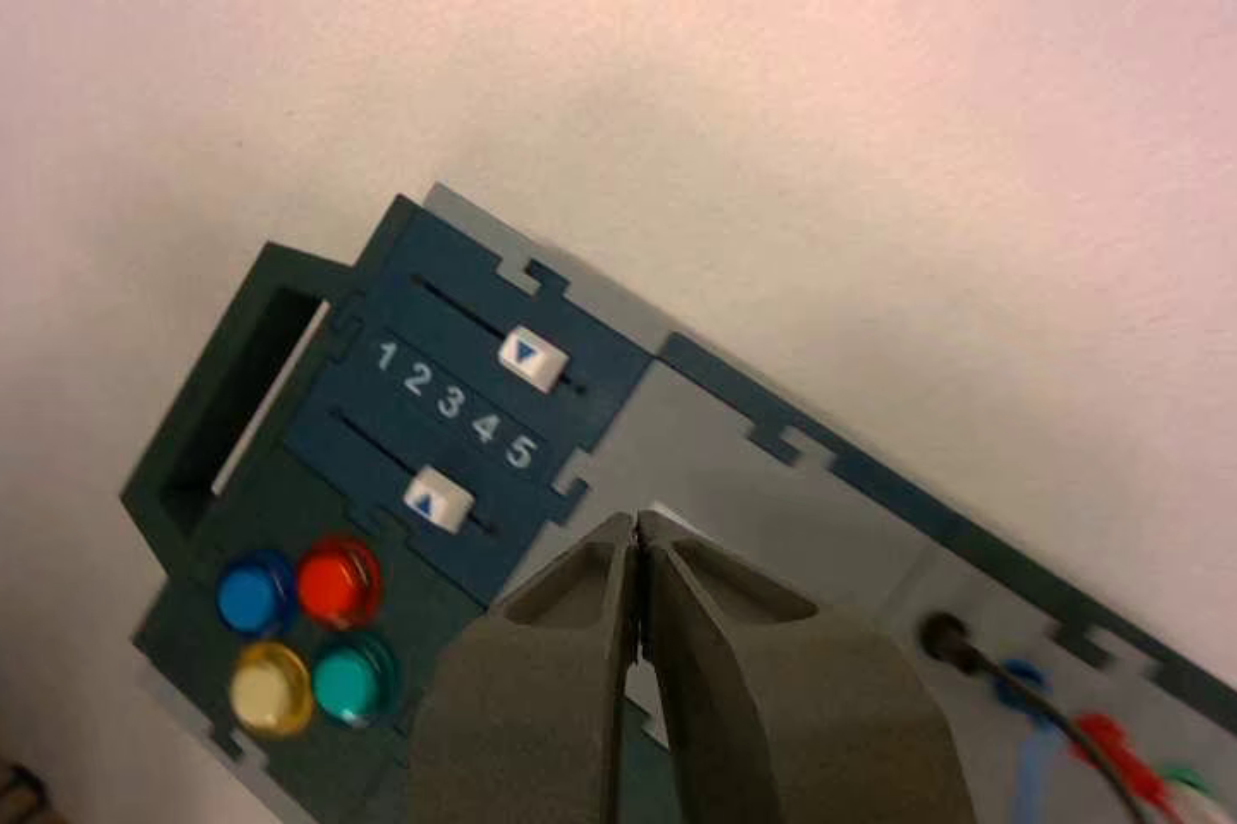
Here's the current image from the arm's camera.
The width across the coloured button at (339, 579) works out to 2.8cm.
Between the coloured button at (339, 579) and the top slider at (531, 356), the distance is 10.1cm.
